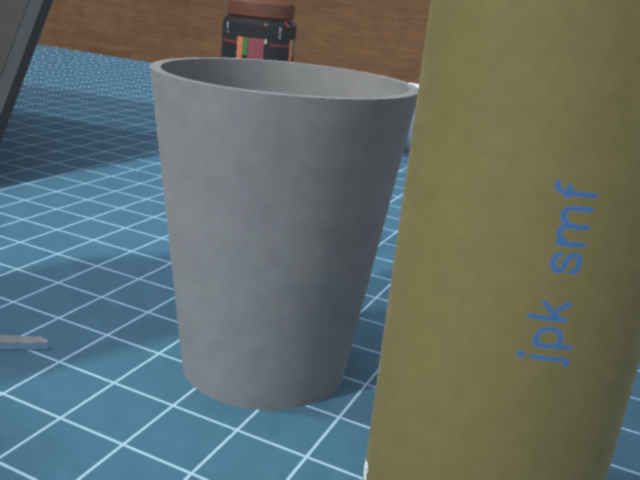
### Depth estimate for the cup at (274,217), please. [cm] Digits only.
19.0

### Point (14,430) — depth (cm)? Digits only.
19.9

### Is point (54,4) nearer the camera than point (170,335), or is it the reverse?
point (170,335)

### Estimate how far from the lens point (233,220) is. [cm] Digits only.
19.2

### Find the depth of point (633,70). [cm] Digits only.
10.7

